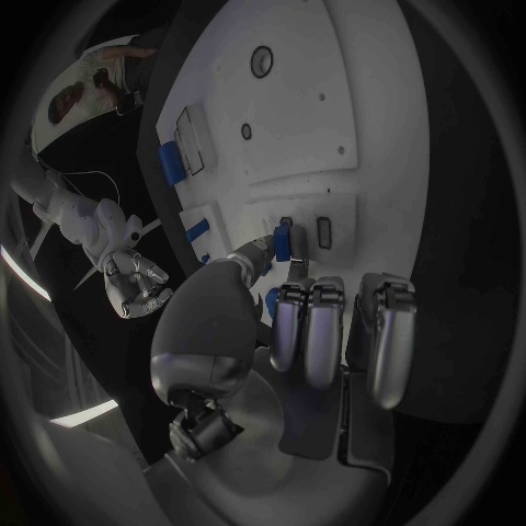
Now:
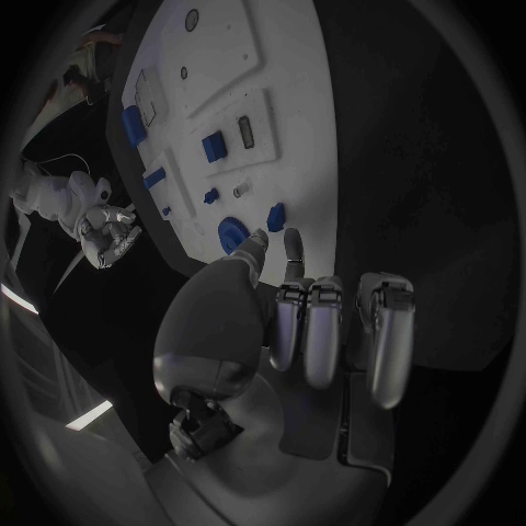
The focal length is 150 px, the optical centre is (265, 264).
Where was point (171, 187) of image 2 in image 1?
[215, 242]
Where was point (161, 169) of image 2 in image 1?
[204, 221]
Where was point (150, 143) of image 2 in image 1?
[191, 187]
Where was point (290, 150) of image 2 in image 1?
[367, 262]
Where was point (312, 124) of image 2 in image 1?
[395, 247]
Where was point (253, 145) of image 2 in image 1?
[330, 248]
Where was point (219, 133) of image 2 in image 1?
[290, 221]
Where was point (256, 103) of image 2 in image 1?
[344, 211]
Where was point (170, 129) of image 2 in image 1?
[218, 183]
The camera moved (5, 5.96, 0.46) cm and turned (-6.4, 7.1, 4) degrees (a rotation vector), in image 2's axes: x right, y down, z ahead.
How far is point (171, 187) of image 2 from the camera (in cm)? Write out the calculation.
Same point in image 1: (215, 242)
Lens distortion: too large to triangulate
Depth: about 22.6 cm
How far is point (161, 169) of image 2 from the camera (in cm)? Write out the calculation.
Same point in image 1: (204, 221)
Lens distortion: too large to triangulate
Depth: about 20.2 cm
